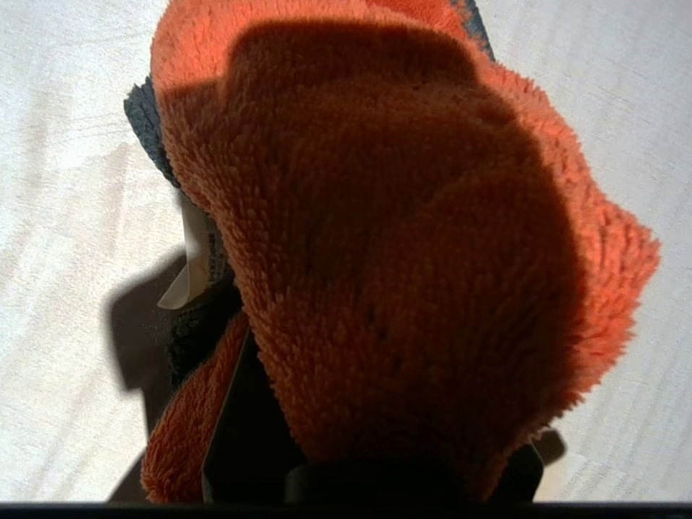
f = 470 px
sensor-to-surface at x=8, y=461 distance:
13.2 cm
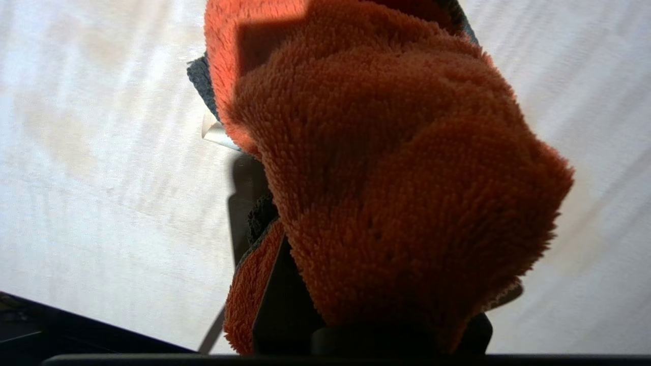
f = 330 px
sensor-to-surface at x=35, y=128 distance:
12.9 cm
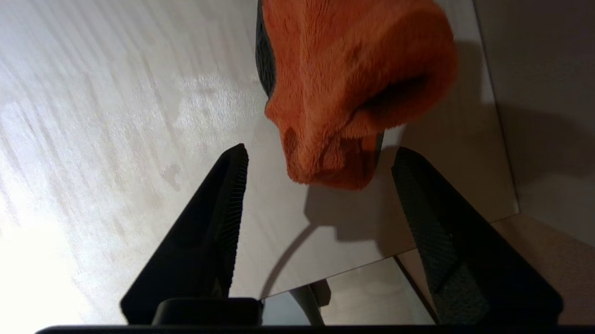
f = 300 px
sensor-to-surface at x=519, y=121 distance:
19.0 cm
